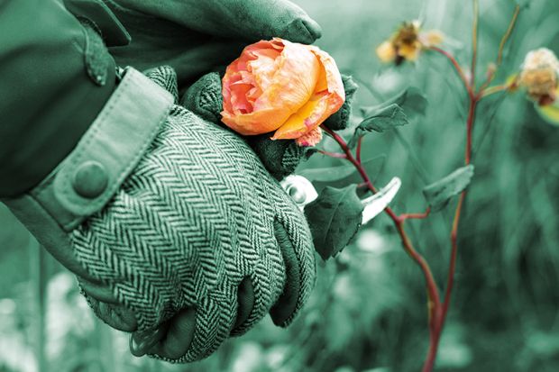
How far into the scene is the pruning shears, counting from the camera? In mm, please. That's 641 mm.
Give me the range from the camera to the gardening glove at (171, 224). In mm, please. Roughly 512 mm.
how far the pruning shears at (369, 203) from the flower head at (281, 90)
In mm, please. 120 mm or so.
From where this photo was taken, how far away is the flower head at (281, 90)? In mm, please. About 550 mm.
